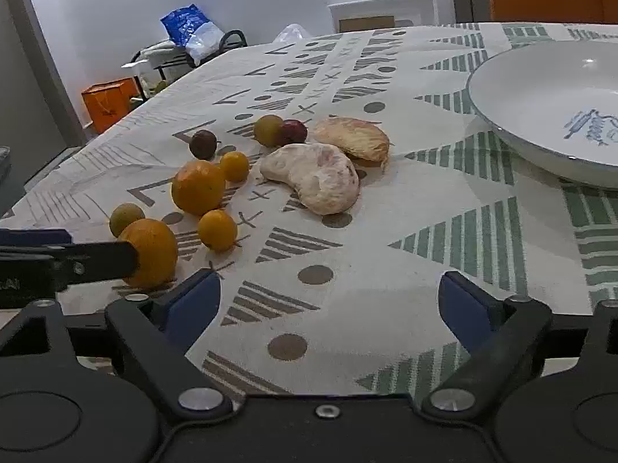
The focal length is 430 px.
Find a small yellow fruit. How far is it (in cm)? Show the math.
Location: (218, 230)
Opposite edges: (203, 216), (232, 245)
Apparent size = √((232 - 203)² + (245 - 216)²) = 41 px
Actual size ≈ 2.5 cm
Depth = focal length × actual size / apparent size = 430 × 2.5 / 41 = 26.2 cm
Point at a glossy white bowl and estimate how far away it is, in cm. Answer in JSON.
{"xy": [591, 111], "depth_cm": 29.3}
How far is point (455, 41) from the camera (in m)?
0.480
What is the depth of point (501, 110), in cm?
29.5
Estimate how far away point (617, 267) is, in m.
0.178
